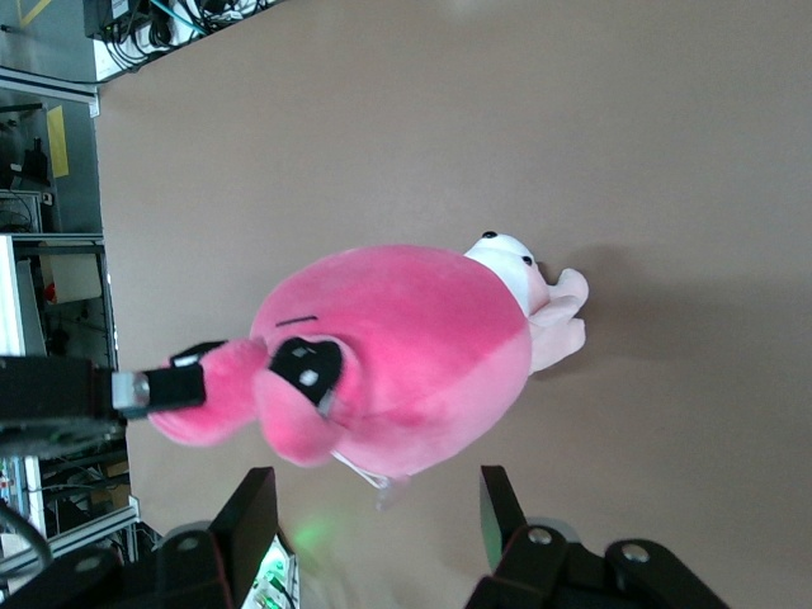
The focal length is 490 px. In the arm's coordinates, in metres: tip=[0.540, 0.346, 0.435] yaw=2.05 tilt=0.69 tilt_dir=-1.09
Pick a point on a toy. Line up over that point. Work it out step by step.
Toy: pixel (406, 355)
Where the gripper would land: (665, 321)
Gap right in the image ~ -0.044 m
Gap up in the image ~ 0.026 m (measured parallel to the ground, though from here the point appears below the landing spot)
Image right, in the arm's axes = (cos(yaw), sin(yaw)) = (cos(2.05), sin(2.05)) = (-0.461, 0.887)
Image up, in the arm's axes = (-sin(yaw), cos(yaw)) = (-0.887, -0.461)
Move = gap right * image right + gap up * image up = -0.044 * (-0.461, 0.887) + 0.026 * (-0.887, -0.461) = (-0.003, -0.051) m
New position = tip + move = (0.540, 0.346) + (-0.003, -0.051) = (0.537, 0.295) m
Distance to move = sqrt((-0.003)**2 + (-0.051)**2) = 0.051 m
Lined up before the move (within 0.02 m)? 0.051 >= 0.02, so no
